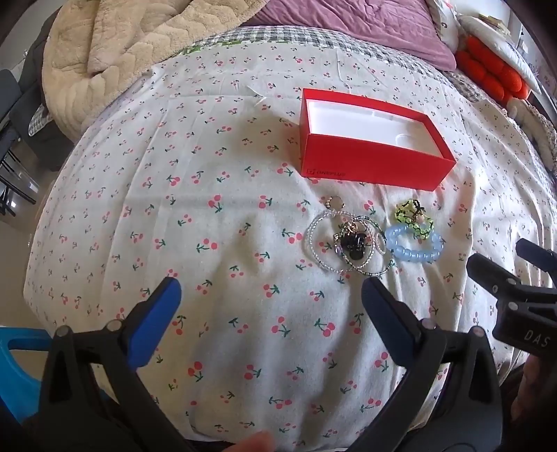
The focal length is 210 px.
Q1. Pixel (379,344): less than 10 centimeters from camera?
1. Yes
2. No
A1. 2

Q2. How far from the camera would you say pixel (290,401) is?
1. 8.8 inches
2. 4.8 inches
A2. 2

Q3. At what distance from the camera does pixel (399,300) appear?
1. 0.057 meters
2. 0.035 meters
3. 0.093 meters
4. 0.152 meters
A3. 4

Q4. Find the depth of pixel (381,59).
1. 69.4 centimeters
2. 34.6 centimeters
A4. 2

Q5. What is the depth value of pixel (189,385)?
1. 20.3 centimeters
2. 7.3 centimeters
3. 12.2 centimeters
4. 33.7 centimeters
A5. 3

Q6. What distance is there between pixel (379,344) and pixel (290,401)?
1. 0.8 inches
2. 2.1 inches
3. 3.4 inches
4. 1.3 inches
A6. 3

